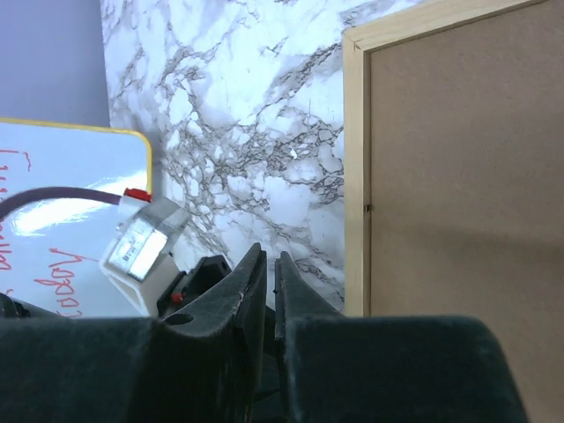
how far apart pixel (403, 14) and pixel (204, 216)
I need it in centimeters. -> approximately 28.6 centimeters
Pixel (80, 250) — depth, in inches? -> approximately 18.3 inches
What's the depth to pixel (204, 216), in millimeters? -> approximately 397 millimeters
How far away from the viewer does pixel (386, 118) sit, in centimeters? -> approximately 20.7 centimeters
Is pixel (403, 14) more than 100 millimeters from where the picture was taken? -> yes
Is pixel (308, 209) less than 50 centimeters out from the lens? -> yes
